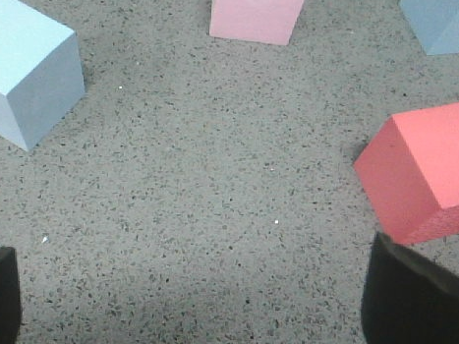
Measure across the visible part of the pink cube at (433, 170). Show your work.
True size ≈ 8.0 cm
Opposite edges: (420, 110), (448, 234)
Size in the image = sqrt((448 - 420)^2 + (234 - 110)^2) = 127 px
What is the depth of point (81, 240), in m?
0.288
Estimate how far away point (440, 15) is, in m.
0.371
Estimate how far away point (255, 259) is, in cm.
29.2
